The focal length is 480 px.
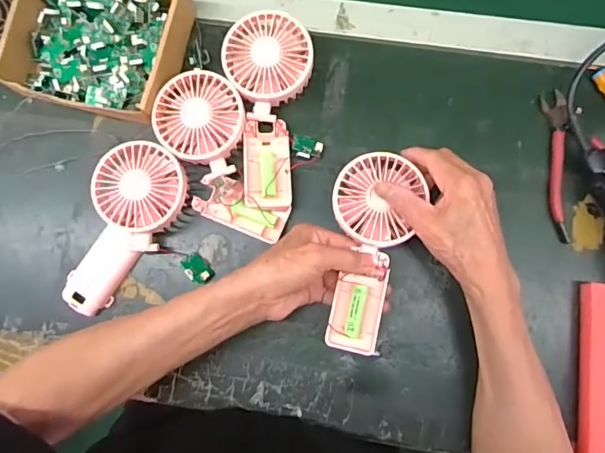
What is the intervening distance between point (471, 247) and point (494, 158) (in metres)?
0.127

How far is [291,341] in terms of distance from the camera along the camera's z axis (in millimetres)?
467

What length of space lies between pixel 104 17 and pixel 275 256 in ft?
1.023

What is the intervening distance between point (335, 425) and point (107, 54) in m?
0.433

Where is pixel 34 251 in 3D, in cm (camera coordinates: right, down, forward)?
(-27.5, 2.6, 48.7)

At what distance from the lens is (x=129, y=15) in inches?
18.90

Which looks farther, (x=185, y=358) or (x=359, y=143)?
(x=359, y=143)

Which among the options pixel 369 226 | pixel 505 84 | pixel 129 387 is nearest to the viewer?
pixel 129 387

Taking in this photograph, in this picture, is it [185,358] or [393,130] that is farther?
[393,130]

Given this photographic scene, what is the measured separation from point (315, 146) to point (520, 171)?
205 millimetres

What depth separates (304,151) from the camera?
48.1cm

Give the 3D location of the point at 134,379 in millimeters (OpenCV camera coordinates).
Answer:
(-138, 126, 391)

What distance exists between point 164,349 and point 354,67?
1.091ft

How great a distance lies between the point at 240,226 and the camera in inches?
18.57

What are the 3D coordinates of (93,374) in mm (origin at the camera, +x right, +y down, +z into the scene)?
(-160, 113, 364)

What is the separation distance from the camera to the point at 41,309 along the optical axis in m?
0.482

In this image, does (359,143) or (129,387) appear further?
(359,143)

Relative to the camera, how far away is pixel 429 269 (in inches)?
18.43

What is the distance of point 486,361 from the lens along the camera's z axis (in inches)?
16.30

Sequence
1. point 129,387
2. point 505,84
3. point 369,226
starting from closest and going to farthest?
point 129,387 → point 369,226 → point 505,84

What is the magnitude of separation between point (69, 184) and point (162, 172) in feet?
0.374

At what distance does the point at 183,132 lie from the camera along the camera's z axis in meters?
0.460

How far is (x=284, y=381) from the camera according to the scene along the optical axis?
46.4cm
